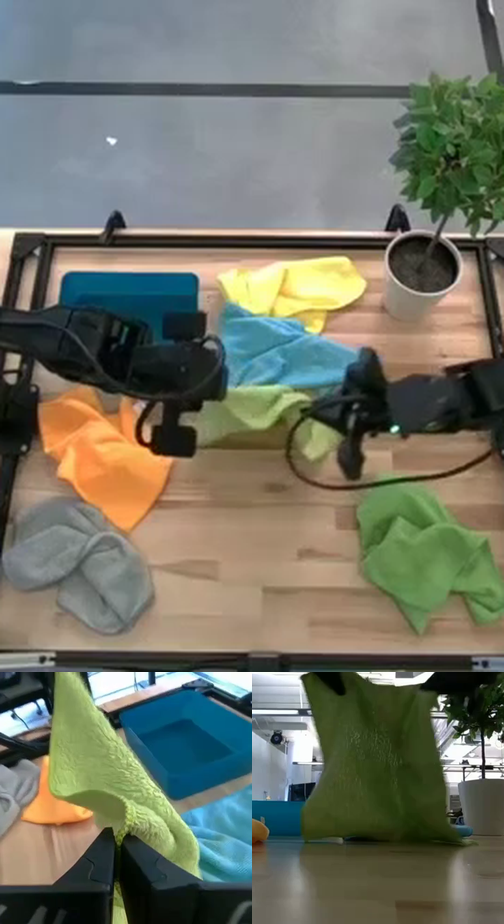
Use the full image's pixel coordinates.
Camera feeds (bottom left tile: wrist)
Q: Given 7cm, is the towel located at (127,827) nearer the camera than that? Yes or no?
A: No.
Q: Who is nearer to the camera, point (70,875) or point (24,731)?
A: Point (70,875).
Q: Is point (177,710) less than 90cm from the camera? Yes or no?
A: Yes.
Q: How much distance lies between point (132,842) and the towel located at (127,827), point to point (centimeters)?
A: 1.1cm.
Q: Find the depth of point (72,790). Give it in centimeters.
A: 12.8cm.
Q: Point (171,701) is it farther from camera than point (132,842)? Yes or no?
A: Yes.
